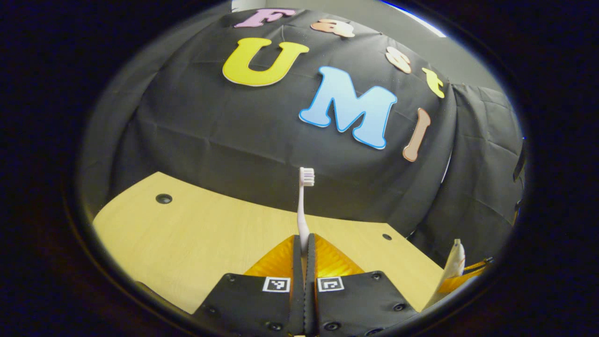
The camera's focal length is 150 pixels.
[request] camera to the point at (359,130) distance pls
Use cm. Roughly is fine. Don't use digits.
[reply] fifty-three centimetres
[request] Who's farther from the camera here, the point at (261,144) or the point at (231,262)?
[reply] the point at (261,144)
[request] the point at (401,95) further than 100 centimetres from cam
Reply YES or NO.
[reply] NO
